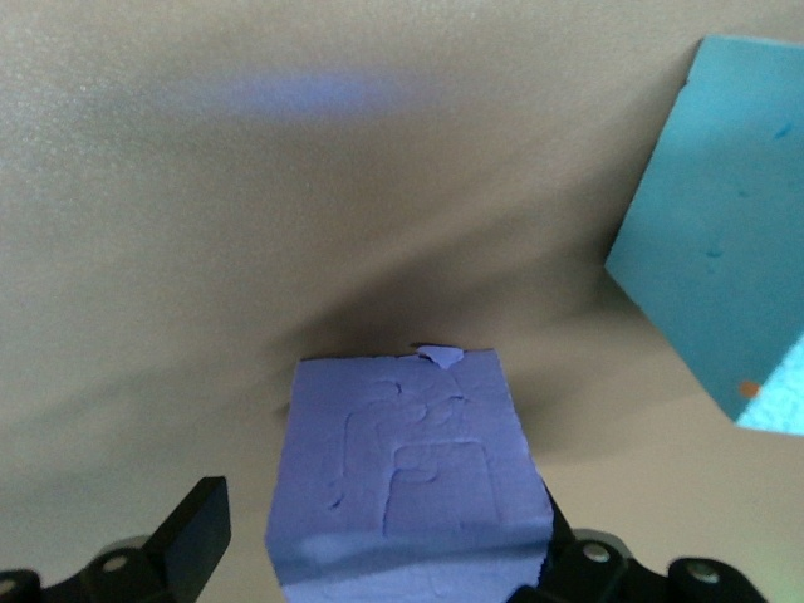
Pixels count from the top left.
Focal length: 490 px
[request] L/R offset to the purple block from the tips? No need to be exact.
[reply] 1 cm right
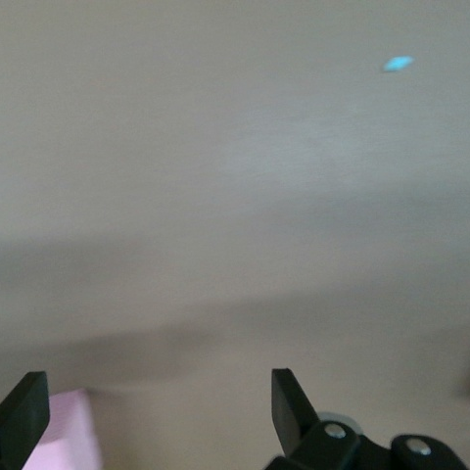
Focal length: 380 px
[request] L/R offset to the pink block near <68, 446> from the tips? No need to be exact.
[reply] 6 cm left
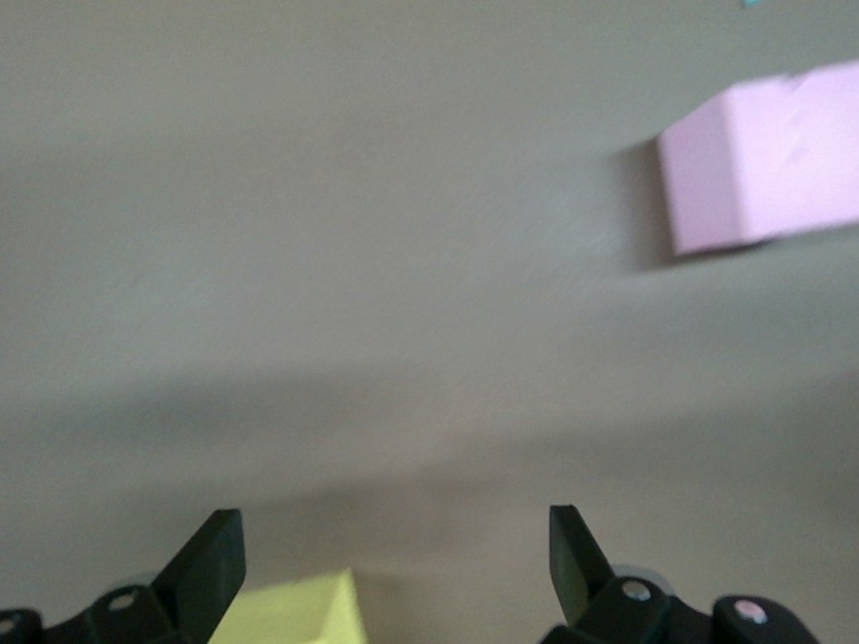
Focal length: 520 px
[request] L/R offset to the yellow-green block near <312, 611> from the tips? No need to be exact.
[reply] 4 cm left
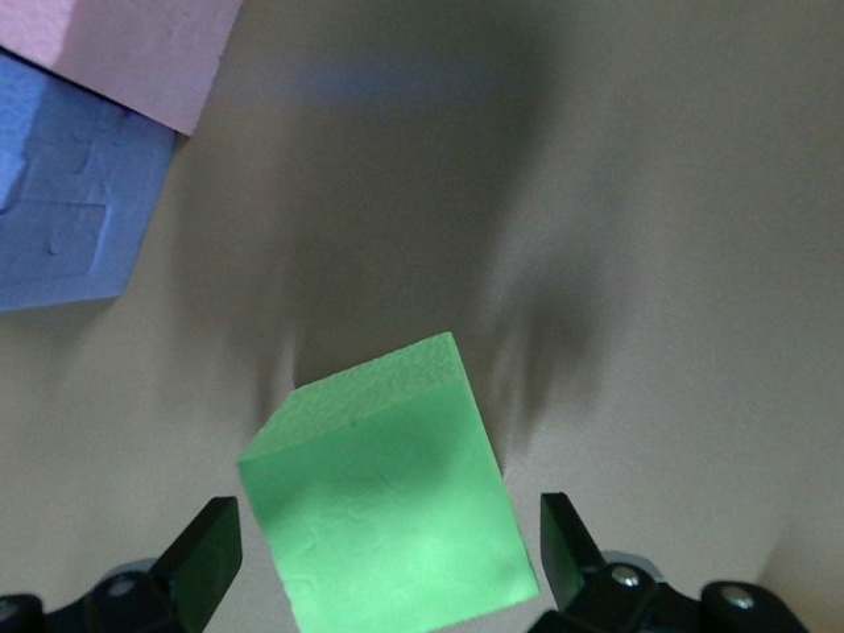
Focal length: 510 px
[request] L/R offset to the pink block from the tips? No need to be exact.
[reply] 6 cm left
